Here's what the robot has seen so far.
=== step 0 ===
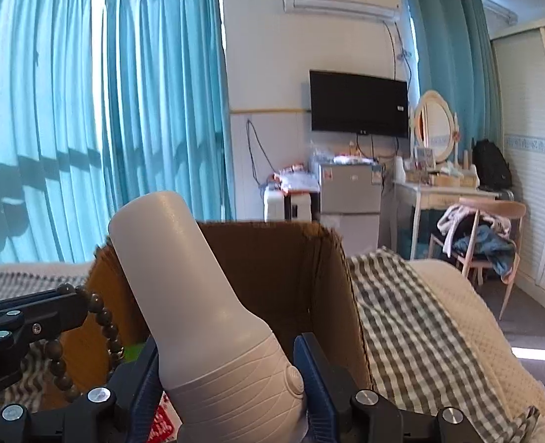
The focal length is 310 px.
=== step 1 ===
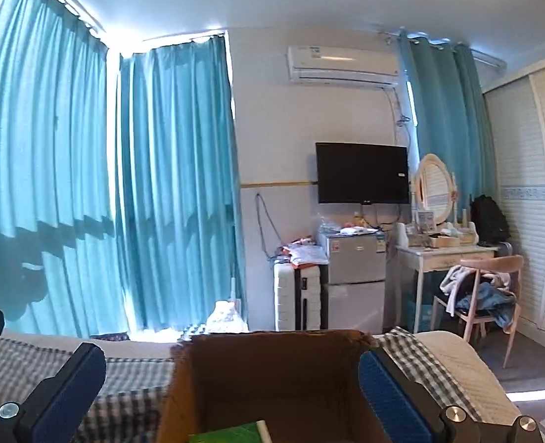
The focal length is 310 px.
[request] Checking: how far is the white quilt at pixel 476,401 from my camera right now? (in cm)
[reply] About 36.0 cm.
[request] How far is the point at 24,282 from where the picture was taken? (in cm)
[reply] About 96.1 cm.
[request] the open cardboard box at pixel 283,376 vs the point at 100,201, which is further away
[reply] The point at 100,201.
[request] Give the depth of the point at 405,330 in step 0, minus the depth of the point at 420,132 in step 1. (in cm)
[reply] -180.5 cm.
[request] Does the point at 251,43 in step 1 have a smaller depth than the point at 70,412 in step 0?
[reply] No.
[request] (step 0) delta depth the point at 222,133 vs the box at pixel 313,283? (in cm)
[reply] About 177.3 cm.
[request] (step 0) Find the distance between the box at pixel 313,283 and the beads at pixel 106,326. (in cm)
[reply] About 22.1 cm.
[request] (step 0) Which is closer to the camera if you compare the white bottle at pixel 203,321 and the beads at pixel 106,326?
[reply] The white bottle.
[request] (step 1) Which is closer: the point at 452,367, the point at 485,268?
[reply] The point at 452,367.
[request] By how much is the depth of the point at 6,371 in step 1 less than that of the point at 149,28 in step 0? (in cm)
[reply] 148.7 cm.
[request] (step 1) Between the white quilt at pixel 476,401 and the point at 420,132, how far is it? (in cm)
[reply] About 223.9 cm.
